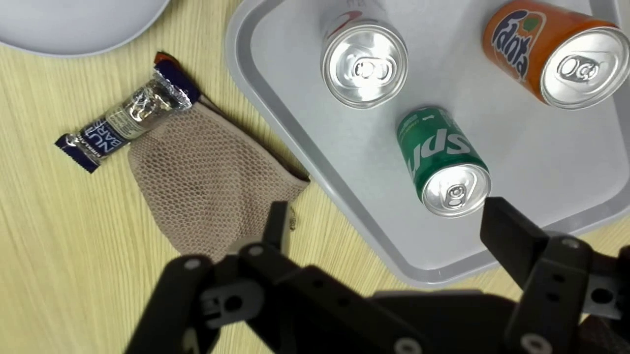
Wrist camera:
Which side of the orange Fanta can near (561, 49), left or right in the image, would need padding to protect it from a sideways knock against the green Sprite can near (447, 167)?
Answer: left
Would a rightward swipe starting at the green Sprite can near (447, 167), as seen by the camera, head toward the orange Fanta can near (561, 49)?
Answer: yes
